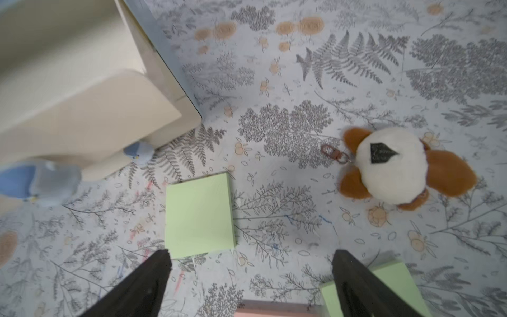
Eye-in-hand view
Question: quick one: x, y, z of the brown plush toy from the camera in centimeters? axes x right, y down, z forward.
Answer: (13.2, 0.6, 15.9)

Question: Estimate the position of the light green sticky note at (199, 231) with respect to the gripper's fingertips: three numbers x, y, z in centimeters, camera axes x right, y down, z forward.
Answer: (-5.8, 2.6, 10.5)

